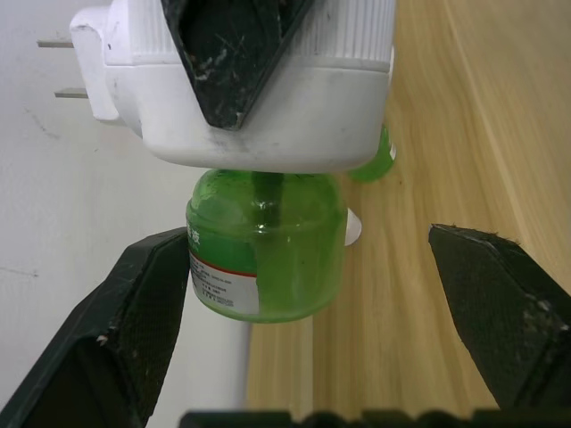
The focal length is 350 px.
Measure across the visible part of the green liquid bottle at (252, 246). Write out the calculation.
True span ≈ 4.2 cm
Endpoints: (189, 244), (343, 250)
Span in the image = sqrt((343 - 189)^2 + (250 - 244)^2) = 154 px
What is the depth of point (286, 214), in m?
0.086
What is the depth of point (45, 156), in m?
0.188
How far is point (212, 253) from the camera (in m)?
0.090
